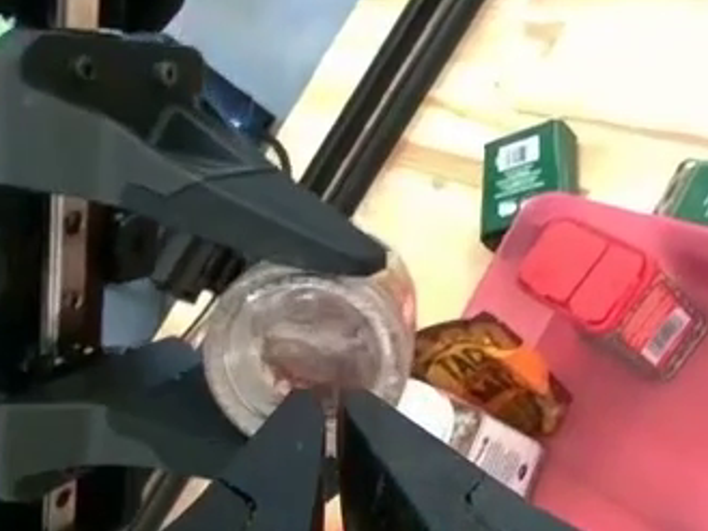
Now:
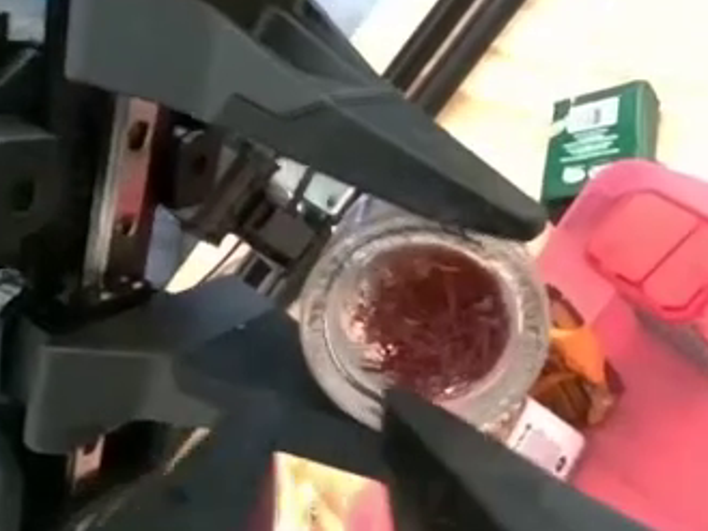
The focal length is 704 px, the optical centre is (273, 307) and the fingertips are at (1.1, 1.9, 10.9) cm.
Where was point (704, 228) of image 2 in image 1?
[613, 249]
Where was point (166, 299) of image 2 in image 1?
[119, 360]
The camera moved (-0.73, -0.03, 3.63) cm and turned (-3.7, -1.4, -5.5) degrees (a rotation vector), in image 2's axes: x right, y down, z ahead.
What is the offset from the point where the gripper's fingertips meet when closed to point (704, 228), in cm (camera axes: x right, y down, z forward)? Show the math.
Same point in image 1: (613, 249)
Lens distortion: small
Without the rotation = (613, 249) rotated by (3.7, 1.4, 5.5) degrees = (643, 236)
Shift in x = 643 - 704 = -61 px
Pixels from centre = 643 - 273 = 370 px
Depth = (focal length * move right - pixels from centre * move ahead) / shift = (704 * (-0.73) - 370 * 3.63) / (-61) = (-513.92 - 1343.1) / (-61) = -1857.02 / (-61) = 30.4 cm
Right of the camera ≈ 18.9 cm
Down from the camera ≈ -3.4 cm
From the fingertips = (right, down, depth) - fingertips = (18.9, -3.4, 30.4) - (1.1, 1.9, 10.9) = (17.8, -5.3, 19.5) cm
Would closing now pinch that exact spot? no
